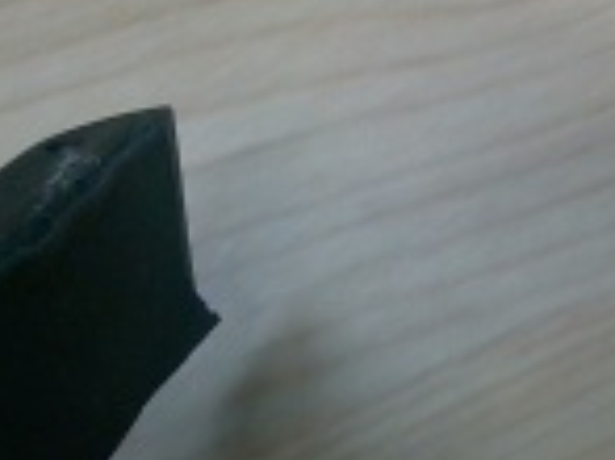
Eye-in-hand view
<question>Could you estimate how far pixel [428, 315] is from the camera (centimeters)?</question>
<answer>I'd estimate 10.7 cm.</answer>
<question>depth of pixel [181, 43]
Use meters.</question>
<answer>I'd estimate 0.130 m.</answer>
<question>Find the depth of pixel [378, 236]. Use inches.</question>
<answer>Roughly 4.4 in.</answer>
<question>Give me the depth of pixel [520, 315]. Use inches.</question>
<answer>Roughly 4.1 in.</answer>
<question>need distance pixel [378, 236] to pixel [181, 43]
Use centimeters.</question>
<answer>It comes to 4.1 cm.</answer>
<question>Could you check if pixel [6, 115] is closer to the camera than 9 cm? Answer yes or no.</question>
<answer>no</answer>
